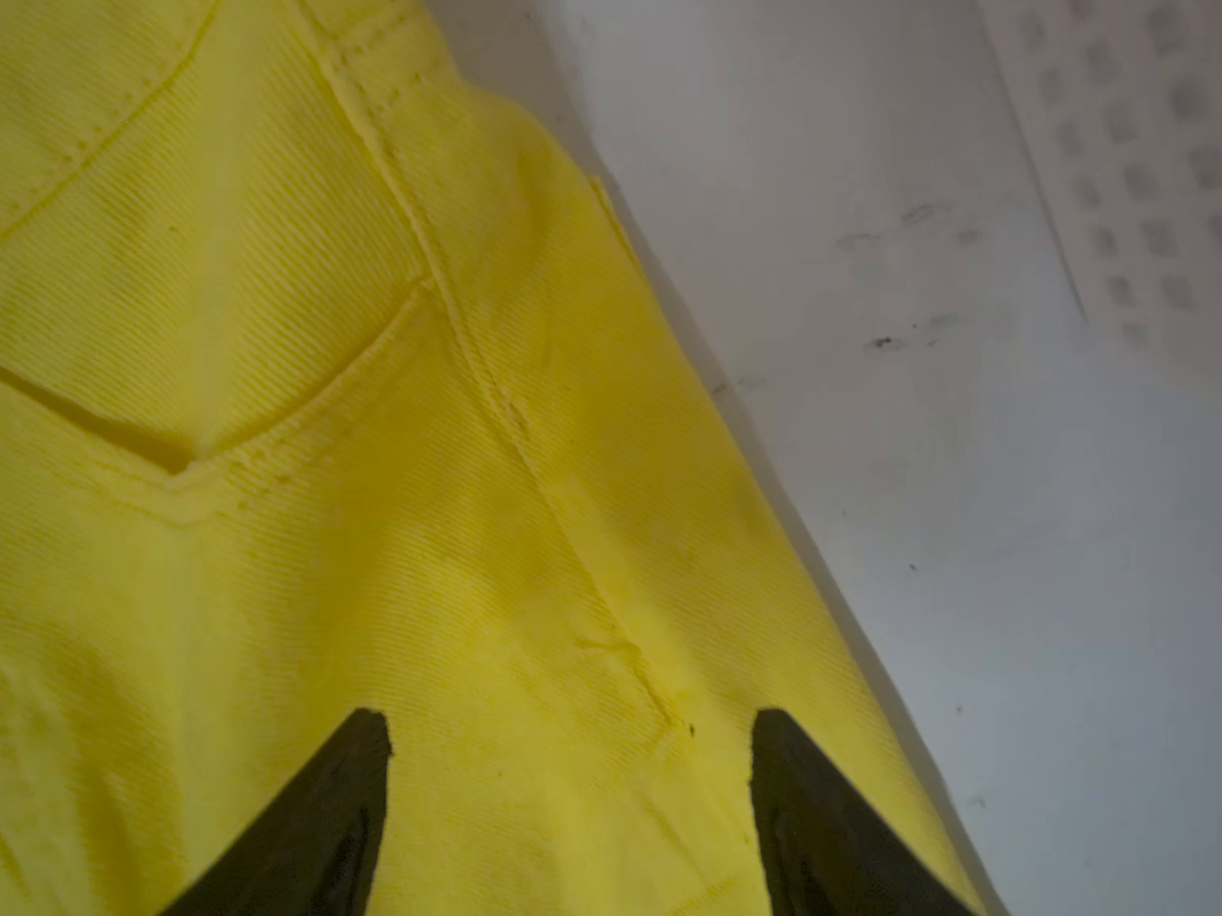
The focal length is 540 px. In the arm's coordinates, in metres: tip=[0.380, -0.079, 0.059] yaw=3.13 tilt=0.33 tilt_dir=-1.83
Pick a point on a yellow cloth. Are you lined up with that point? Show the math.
Yellow cloth: pixel (267, 438)
Spot straight below the gripper: (552, 622)
Offset right in the image ≈ -0.059 m
Offset up in the image ≈ 0.048 m
Image right, in the arm's axes = (cos(yaw), sin(yaw)) = (cos(3.13), sin(3.13)) = (-1.000, 0.012)
Image up, in the arm's axes = (-sin(yaw), cos(yaw)) = (-0.012, -1.000)
Move = offset right × image right + offset up × image up = -0.059 × (-1.000, 0.012) + 0.048 × (-0.012, -1.000) = (0.058, -0.049) m
Goal = tip + move = (0.380, -0.079) + (0.058, -0.049) = (0.438, -0.128) m
Length of the move = √(0.058² + (-0.049)²) = 0.076 m
Lined up (within 0.02 m)? 0.076 ≥ 0.02, so no
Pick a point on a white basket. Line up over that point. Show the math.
White basket: pixel (1167, 62)
Spot straight below the gripper: (552, 622)
Offset right in the image ≈ 0.096 m
Offset up in the image ≈ 0.107 m
Image right, in the arm's axes = (cos(yaw), sin(yaw)) = (cos(3.13), sin(3.13)) = (-1.000, 0.012)
Image up, in the arm's axes = (-sin(yaw), cos(yaw)) = (-0.012, -1.000)
Move = offset right × image right + offset up × image up = 0.096 × (-1.000, 0.012) + 0.107 × (-0.012, -1.000) = (-0.097, -0.106) m
Goal = tip + move = (0.380, -0.079) + (-0.097, -0.106) = (0.283, -0.185) m
Length of the move = √((-0.097)² + (-0.106)²) = 0.144 m
Lined up to begin with (within 0.02 m)? 0.144 ≥ 0.02, so no
